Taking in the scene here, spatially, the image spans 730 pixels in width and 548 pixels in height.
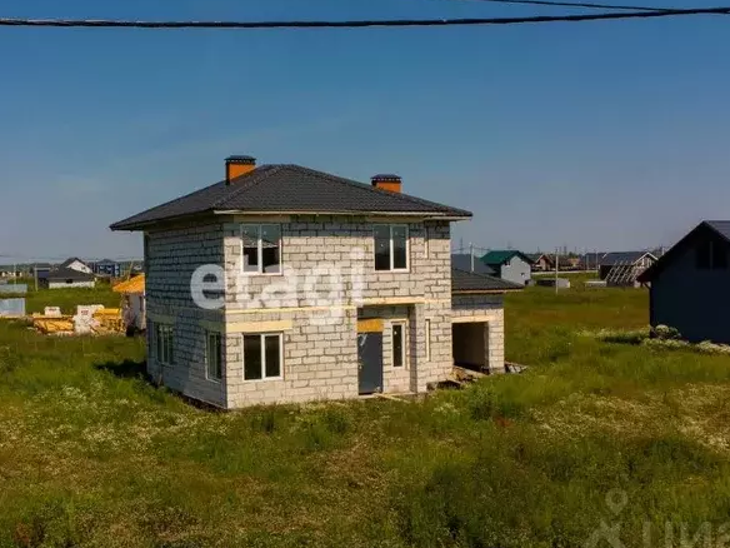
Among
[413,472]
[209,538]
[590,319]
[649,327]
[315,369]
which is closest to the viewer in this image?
[209,538]

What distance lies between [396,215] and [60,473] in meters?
12.3

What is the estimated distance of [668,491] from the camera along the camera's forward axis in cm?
1337

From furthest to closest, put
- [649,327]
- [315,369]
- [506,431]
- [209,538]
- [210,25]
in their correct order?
1. [649,327]
2. [315,369]
3. [506,431]
4. [209,538]
5. [210,25]

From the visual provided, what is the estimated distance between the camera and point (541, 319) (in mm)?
51261

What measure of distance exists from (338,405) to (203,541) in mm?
10329

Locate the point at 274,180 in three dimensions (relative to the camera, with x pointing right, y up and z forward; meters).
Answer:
(-2.81, 2.86, 22.96)

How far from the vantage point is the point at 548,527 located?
37.9ft

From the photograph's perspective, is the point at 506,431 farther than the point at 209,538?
Yes

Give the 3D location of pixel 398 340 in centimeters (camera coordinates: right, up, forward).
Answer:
(100, -211, 2388)

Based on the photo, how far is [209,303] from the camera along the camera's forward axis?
69.3 ft

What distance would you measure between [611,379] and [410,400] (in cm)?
678

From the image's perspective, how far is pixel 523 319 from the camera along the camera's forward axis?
167ft

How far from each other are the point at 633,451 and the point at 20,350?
27.7 m

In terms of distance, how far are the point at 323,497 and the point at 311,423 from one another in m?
5.41

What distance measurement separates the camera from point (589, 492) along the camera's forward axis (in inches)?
528

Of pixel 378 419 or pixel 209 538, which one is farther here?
pixel 378 419

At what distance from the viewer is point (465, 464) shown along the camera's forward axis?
14.7 meters

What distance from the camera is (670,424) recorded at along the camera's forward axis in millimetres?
18859

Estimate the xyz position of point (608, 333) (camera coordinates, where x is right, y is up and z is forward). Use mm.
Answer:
(12500, -3111, 40737)

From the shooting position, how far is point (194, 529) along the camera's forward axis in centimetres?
1123

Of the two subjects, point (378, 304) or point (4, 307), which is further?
point (4, 307)

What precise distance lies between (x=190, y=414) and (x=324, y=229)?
6.53 m
